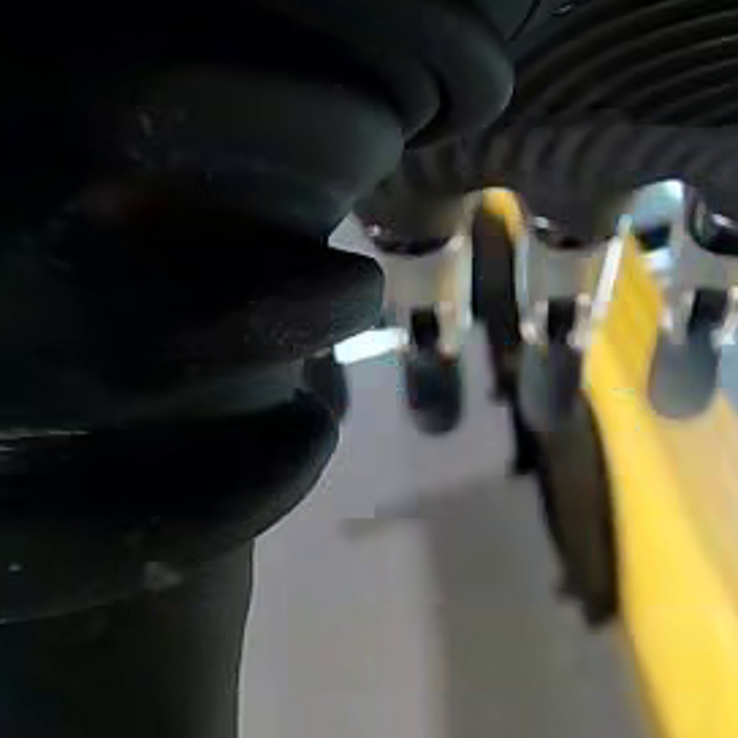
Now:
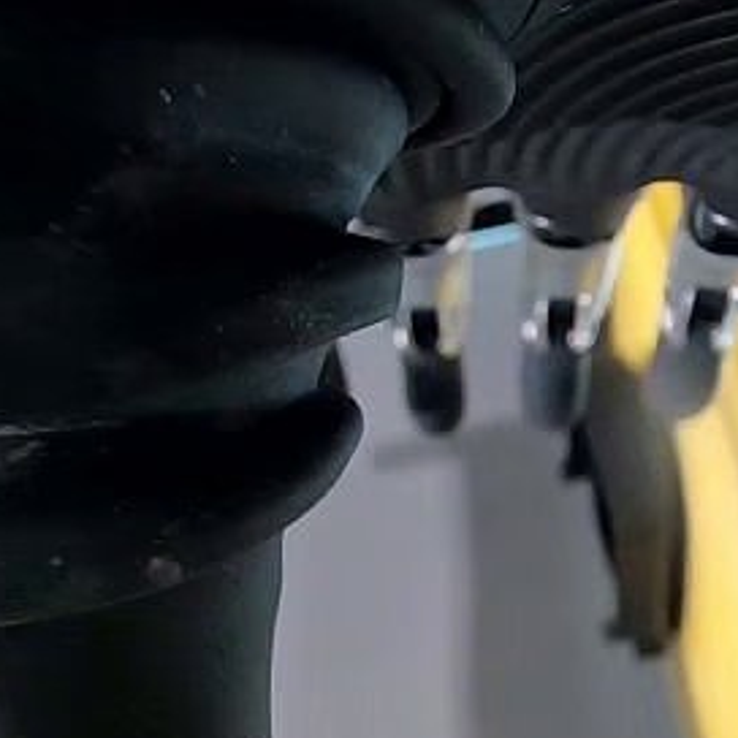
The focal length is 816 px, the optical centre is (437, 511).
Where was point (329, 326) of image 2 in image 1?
on the gripper
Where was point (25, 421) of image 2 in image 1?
on the gripper
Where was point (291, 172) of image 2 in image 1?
on the gripper
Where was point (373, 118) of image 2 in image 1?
on the gripper
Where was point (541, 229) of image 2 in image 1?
on the gripper
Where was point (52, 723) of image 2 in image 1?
on the gripper
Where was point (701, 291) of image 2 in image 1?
on the gripper
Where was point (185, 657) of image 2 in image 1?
on the gripper
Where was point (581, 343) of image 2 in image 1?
on the gripper
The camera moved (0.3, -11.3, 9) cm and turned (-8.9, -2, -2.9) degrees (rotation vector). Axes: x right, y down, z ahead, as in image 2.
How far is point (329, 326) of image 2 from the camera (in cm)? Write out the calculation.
In image 1: it moves with the camera, so can't triangulate
Depth by eye ≈ 6.7 cm
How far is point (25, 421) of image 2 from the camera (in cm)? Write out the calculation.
In image 1: it moves with the camera, so can't triangulate
Depth by eye ≈ 5.6 cm
